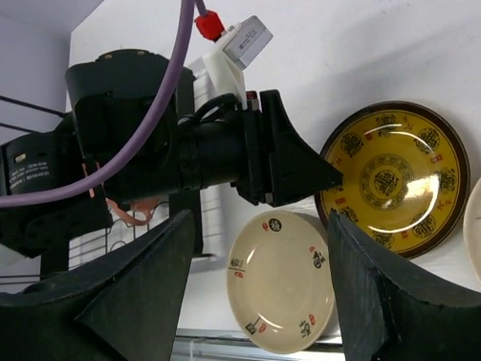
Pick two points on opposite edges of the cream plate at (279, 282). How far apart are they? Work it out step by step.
Actual size ≈ 15.2 cm
Opposite edges: (269, 210), (288, 353)
Size in the image = √((288 − 269)² + (353 − 210)²) = 144 px
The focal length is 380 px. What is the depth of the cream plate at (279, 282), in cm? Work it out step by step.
Depth = focal length × actual size ÷ size in the image = 380 × 15.2 ÷ 144 = 40.1 cm
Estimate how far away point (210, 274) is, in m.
0.50
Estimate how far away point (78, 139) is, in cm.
23.5
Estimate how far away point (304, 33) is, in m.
0.46
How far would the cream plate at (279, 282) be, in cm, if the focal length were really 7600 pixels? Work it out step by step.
Depth = focal length × actual size ÷ size in the image = 7600 × 15.2 ÷ 144 = 802.2 cm
